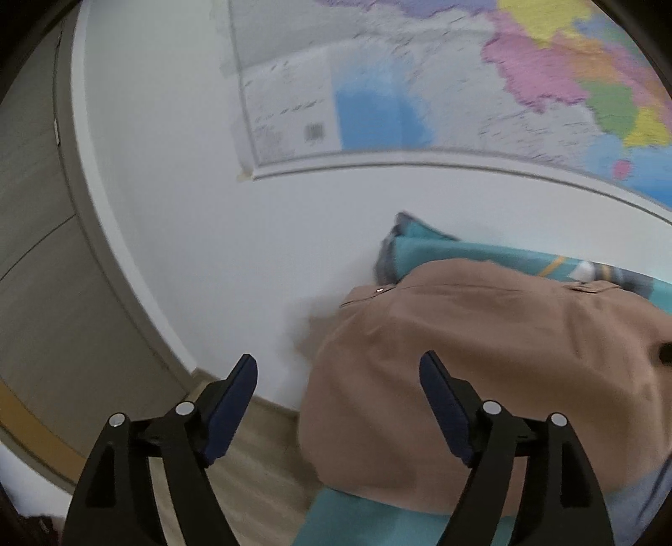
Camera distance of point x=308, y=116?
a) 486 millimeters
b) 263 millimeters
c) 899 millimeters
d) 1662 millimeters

b

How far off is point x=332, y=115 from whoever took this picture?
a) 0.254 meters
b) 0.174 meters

a

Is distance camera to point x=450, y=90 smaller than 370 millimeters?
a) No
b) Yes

b

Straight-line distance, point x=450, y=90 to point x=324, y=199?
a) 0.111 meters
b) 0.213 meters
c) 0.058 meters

b

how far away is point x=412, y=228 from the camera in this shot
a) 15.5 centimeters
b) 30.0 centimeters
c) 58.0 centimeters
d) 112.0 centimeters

b

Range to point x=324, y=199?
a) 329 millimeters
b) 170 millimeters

a

